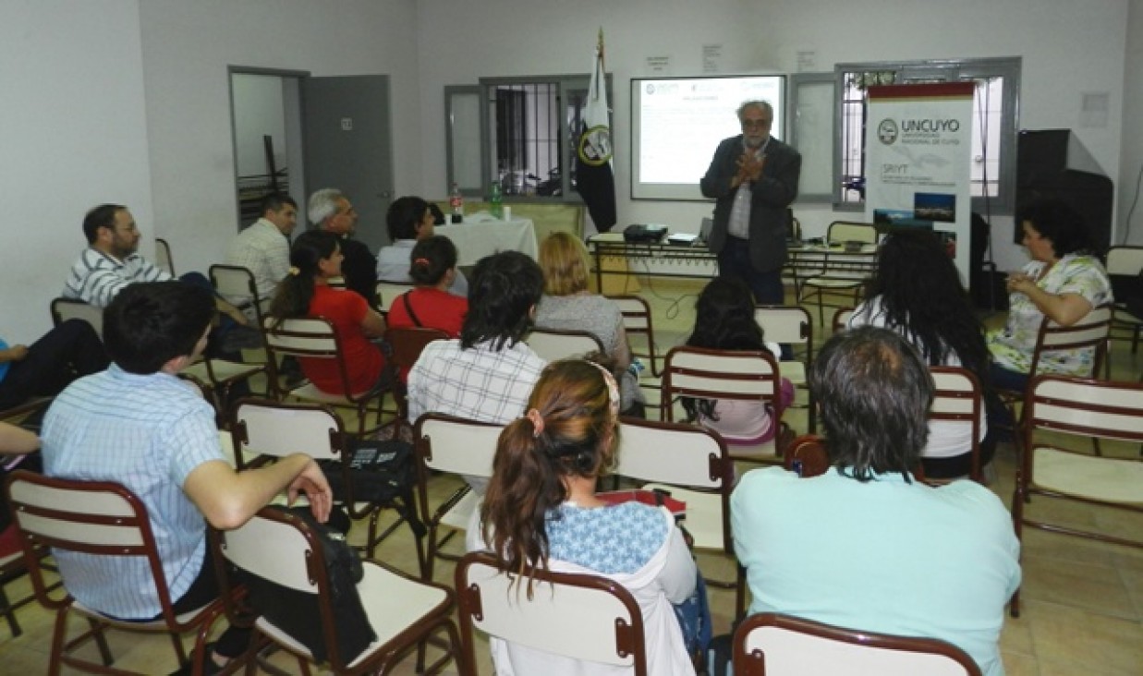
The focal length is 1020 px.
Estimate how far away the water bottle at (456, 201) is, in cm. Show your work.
Edges: (455, 183), (457, 223)
Physical size ≈ 30.7 cm
Size in the image = √((457 - 455)² + (223 - 183)²) = 40 px
Depth = focal length × physical size / size in the image = 1020 × 30.7 / 40 = 782.9 cm
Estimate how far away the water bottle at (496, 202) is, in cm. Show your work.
Edges: (496, 181), (497, 218)
Physical size ≈ 28.9 cm
Size in the image = √((497 - 496)² + (218 - 181)²) = 37 px
Depth = focal length × physical size / size in the image = 1020 × 28.9 / 37 = 796.7 cm
